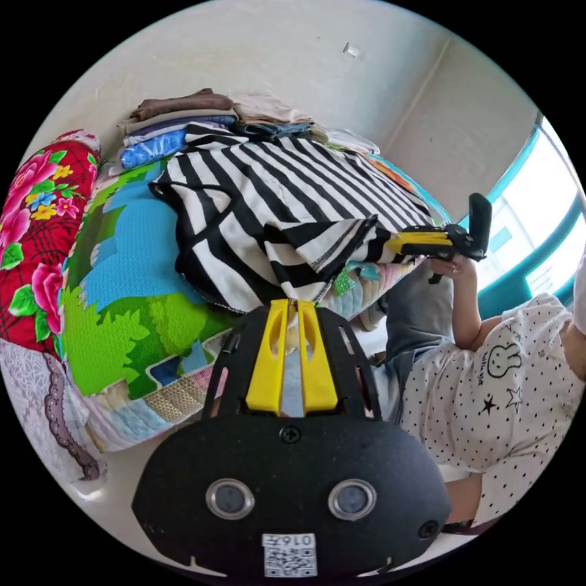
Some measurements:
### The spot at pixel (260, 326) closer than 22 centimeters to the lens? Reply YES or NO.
YES

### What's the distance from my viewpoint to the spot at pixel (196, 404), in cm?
18.4 centimeters from the camera.

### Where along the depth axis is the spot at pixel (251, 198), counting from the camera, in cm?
It's about 29.7 centimeters away.

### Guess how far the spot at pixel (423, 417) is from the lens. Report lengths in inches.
10.4 inches, roughly.

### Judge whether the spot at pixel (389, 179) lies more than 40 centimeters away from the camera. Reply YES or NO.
YES

